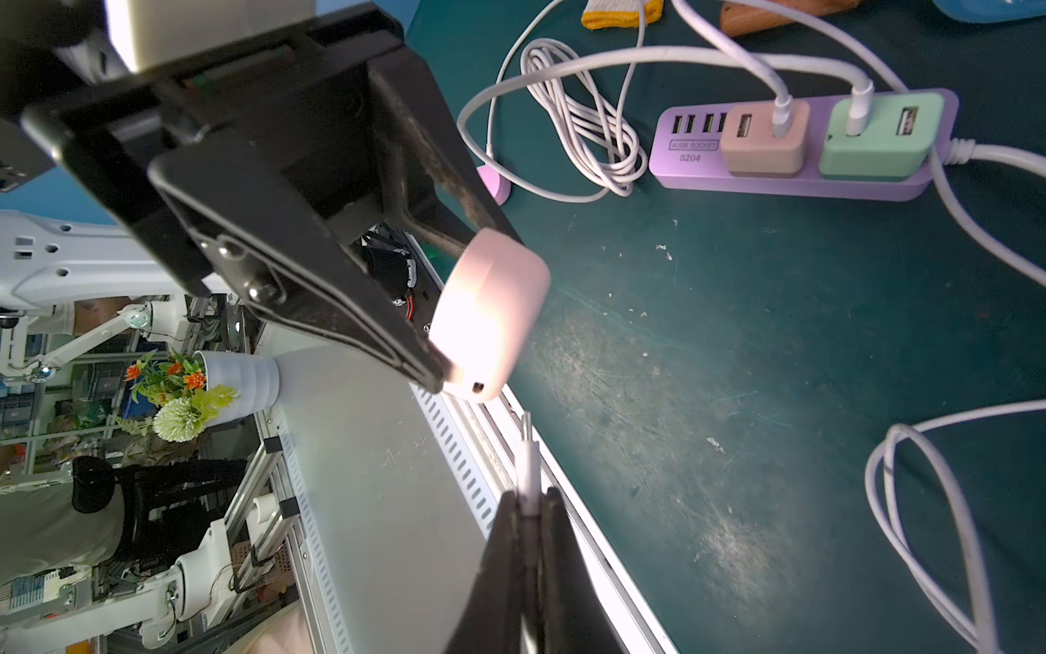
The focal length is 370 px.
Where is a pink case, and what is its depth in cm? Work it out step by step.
Position in the image: (489, 316)
Edge pixels: (447, 393), (518, 243)
Size in the image = √((518 - 447)² + (393 - 243)²) = 166 px
Real size ≈ 4.6 cm
Distance from the camera = focal length · real size / size in the image = 370 · 4.6 / 166 = 10.3 cm
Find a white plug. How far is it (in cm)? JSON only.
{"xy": [526, 447], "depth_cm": 9.3}
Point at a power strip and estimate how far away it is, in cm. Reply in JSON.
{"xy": [689, 157], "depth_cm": 27.0}
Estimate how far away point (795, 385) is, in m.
0.250
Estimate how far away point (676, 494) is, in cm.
29.1
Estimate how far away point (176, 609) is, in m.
0.733
